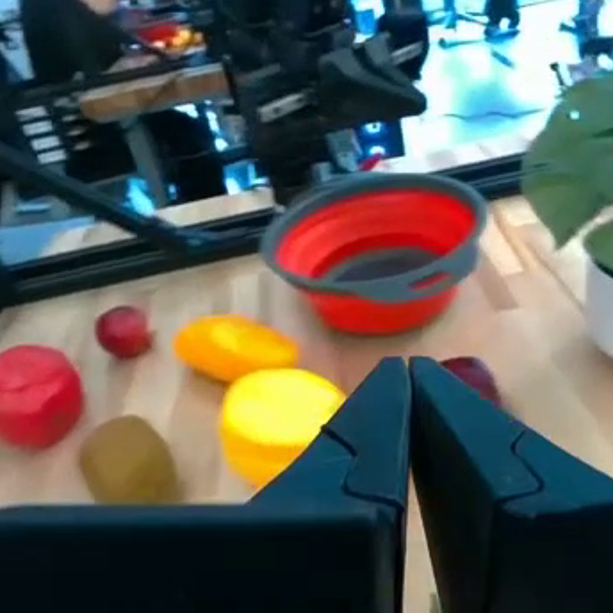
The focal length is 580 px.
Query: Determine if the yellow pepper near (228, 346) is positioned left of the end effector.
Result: yep
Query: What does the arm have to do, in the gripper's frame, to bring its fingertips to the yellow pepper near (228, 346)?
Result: left by 118 mm, down by 151 mm and forward by 324 mm
